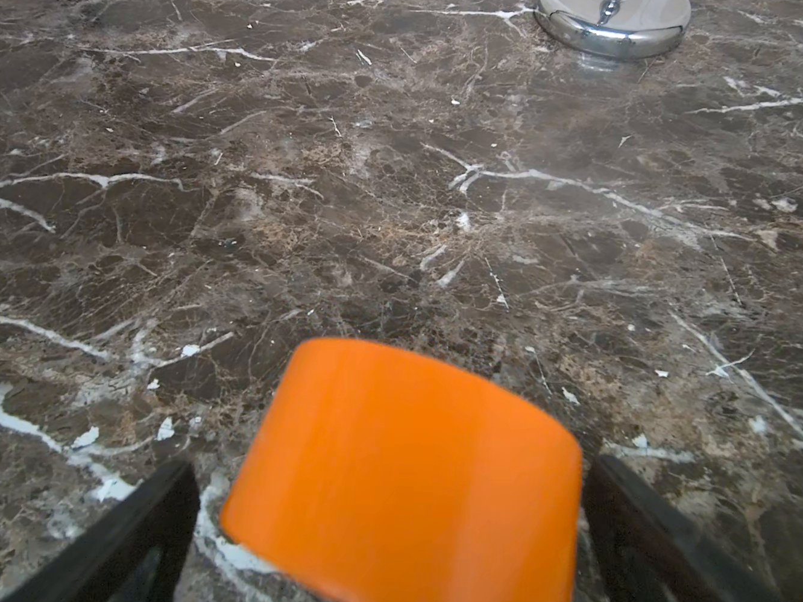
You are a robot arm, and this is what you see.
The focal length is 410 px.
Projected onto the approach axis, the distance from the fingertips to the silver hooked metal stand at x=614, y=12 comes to fifteen inches.
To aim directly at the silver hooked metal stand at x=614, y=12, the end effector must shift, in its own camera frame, up.
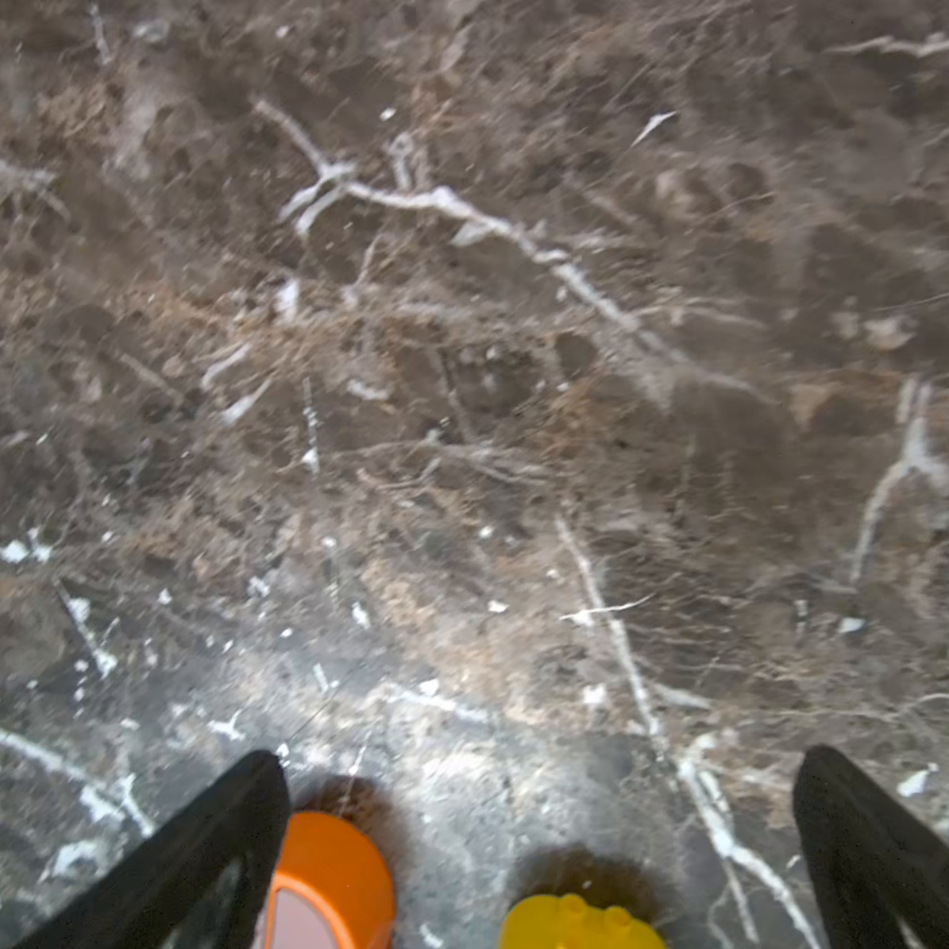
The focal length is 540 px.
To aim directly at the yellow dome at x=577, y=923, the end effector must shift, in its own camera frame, down.
